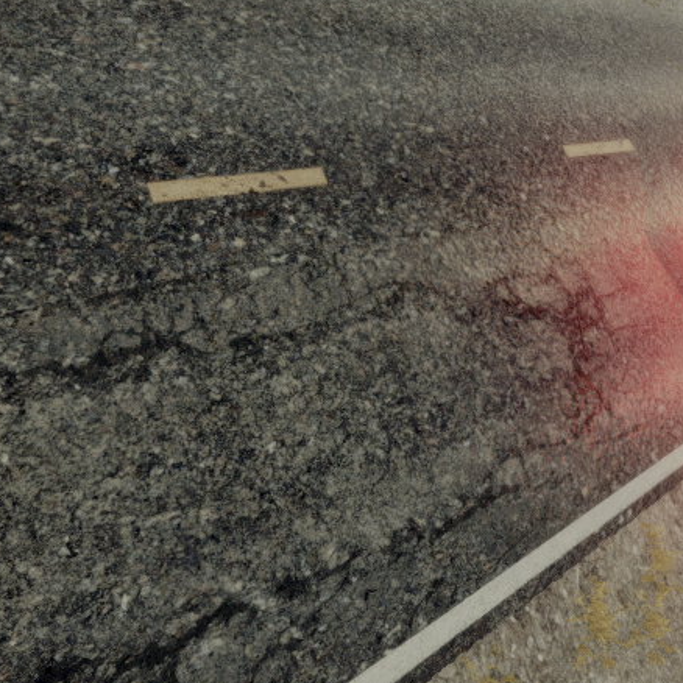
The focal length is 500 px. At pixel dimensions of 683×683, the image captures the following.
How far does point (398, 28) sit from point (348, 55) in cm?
102

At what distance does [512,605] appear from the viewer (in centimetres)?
387

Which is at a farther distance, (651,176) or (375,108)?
(651,176)

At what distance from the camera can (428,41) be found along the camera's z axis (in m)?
5.81

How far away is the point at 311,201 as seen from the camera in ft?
13.8

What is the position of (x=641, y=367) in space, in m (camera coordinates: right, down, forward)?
(3.20, 0.27, 5.33)

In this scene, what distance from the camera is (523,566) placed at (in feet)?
13.0

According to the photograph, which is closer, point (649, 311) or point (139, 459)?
point (139, 459)

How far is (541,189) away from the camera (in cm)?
563

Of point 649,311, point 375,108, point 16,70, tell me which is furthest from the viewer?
point 649,311

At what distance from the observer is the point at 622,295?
18.4 ft

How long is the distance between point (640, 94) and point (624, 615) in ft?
23.7

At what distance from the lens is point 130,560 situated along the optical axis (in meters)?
2.86

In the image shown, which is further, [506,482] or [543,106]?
[543,106]

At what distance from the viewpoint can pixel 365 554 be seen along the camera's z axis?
3.44 meters

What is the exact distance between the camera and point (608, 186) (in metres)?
6.23

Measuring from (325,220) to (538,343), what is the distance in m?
2.36

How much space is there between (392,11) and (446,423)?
15.9 ft

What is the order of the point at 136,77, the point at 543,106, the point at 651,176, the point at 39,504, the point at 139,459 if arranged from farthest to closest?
the point at 651,176, the point at 543,106, the point at 136,77, the point at 139,459, the point at 39,504

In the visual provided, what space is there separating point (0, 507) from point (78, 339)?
1.01 m

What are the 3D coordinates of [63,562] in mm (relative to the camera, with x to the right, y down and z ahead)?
(-1508, 1190, 2725)

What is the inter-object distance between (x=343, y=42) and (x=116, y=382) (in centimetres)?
421

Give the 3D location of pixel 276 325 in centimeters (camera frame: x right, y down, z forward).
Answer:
(-48, -13, 370)
